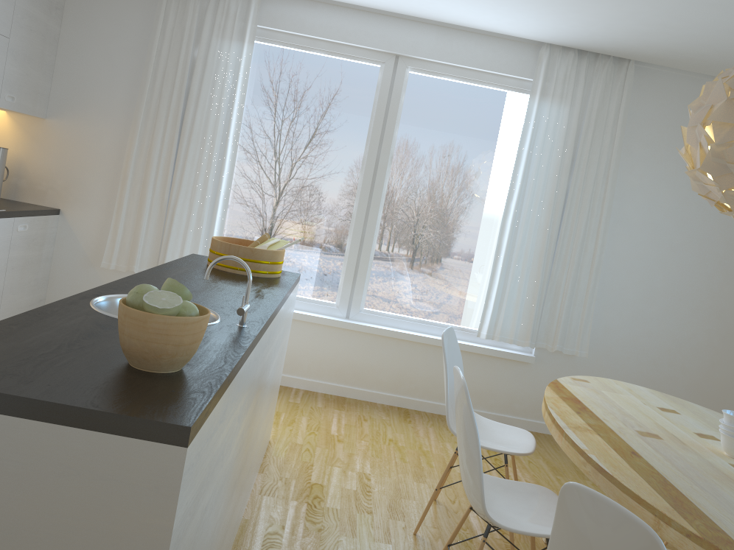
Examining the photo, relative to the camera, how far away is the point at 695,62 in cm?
421

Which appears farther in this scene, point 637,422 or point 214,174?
point 214,174

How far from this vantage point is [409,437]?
164 inches

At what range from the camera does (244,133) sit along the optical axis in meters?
4.60

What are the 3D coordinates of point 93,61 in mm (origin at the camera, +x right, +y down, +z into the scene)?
(-1892, -1479, 4430)

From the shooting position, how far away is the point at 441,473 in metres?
3.72

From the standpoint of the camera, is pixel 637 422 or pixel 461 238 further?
pixel 461 238

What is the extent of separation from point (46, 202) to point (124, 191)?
585 mm

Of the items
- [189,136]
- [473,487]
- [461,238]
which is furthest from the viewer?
[461,238]

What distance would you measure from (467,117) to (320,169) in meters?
1.12

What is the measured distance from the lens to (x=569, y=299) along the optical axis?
4.58 m

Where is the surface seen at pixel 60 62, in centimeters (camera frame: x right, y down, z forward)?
(-212, -147, 443)

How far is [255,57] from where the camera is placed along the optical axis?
453 centimetres

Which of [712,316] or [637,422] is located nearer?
[637,422]

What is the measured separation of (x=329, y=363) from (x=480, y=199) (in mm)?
1600

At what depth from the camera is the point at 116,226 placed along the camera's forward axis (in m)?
4.49

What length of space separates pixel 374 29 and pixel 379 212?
1.28 meters

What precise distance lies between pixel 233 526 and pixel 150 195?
267cm

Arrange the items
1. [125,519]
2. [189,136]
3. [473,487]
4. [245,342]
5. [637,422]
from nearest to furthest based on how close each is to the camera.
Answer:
[125,519]
[245,342]
[473,487]
[637,422]
[189,136]

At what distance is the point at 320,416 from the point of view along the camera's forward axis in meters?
4.24

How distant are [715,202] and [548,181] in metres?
2.19

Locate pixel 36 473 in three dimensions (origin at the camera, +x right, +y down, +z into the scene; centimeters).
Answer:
(-61, 36, 122)

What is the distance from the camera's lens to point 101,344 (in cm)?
161
